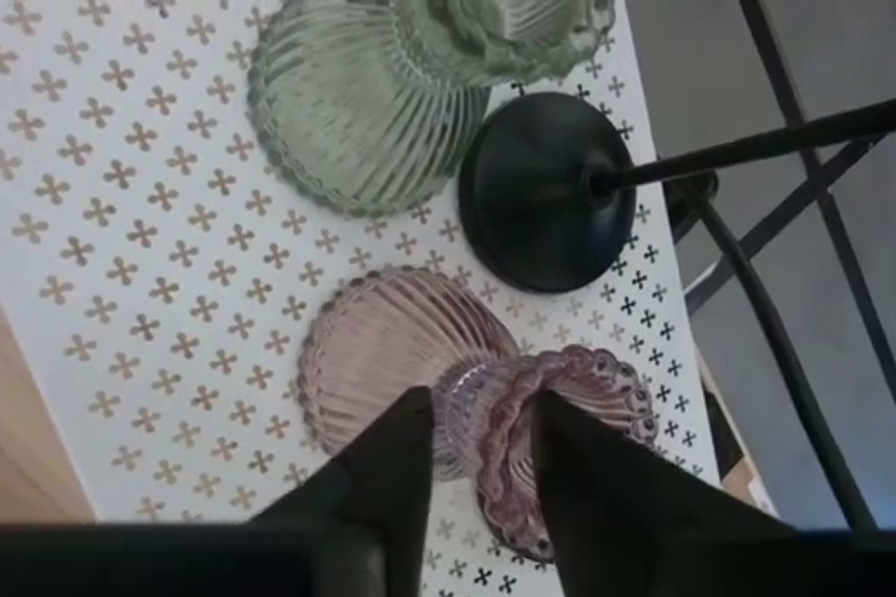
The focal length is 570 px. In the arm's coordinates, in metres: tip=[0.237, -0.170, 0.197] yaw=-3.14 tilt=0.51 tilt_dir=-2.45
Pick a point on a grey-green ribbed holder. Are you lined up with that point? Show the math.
Grey-green ribbed holder: pixel (368, 96)
Going straight down, the gripper lands at: (373, 367)
Error right in the picture: about -0.004 m
Error up in the picture: about 0.079 m
Picture right, in the arm's axes = (cos(yaw), sin(yaw)) = (cos(-3.14), sin(-3.14)) = (-1.000, -0.002)
Picture up, in the arm's axes = (-sin(yaw), cos(yaw)) = (0.002, -1.000)
Move = error right * picture right + error up * picture up = -0.004 * (-1.000, -0.002) + 0.079 * (0.002, -1.000) = (0.004, -0.079) m
New position = tip + move = (0.237, -0.170) + (0.004, -0.079) = (0.241, -0.249) m
Distance to move = sqrt(0.004^2 + (-0.079)^2) = 0.079 m
Lined up (within 0.02 m)? 0.079 >= 0.02, so no
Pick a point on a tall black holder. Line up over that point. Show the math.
Tall black holder: pixel (542, 191)
Going straight down, the gripper lands at: (373, 367)
Error right in the picture: about 0.053 m
Error up in the picture: about 0.055 m
Picture right, in the arm's axes = (cos(yaw), sin(yaw)) = (cos(-3.14), sin(-3.14)) = (-1.000, -0.002)
Picture up, in the arm's axes = (-sin(yaw), cos(yaw)) = (0.002, -1.000)
Move = error right * picture right + error up * picture up = 0.053 * (-1.000, -0.002) + 0.055 * (0.002, -1.000) = (-0.053, -0.055) m
New position = tip + move = (0.237, -0.170) + (-0.053, -0.055) = (0.184, -0.225) m
Distance to move = sqrt((-0.053)^2 + (-0.055)^2) = 0.076 m
Lined up before moving (within 0.02 m)? 0.076 >= 0.02, so no
